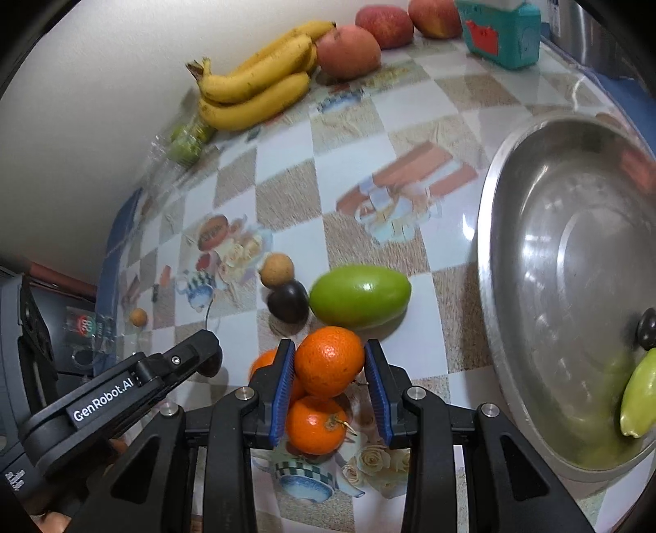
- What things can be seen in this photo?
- There are bananas, oranges, reddish round fruits, a green oval fruit, a dark oval fruit, a small brown round item, a metal bowl, a teal container and a black gripper on a checked tablecloth.
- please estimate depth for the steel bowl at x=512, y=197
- Around 11.2 centimetres.
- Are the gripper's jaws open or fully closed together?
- Open, with a gap between them
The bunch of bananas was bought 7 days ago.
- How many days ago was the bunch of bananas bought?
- The bunch of bananas was bought 7 days ago.
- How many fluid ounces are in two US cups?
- 16 fluid ounces
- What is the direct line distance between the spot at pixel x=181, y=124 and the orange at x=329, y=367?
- Around 49.7 centimetres.
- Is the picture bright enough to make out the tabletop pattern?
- Yes, it is well lit
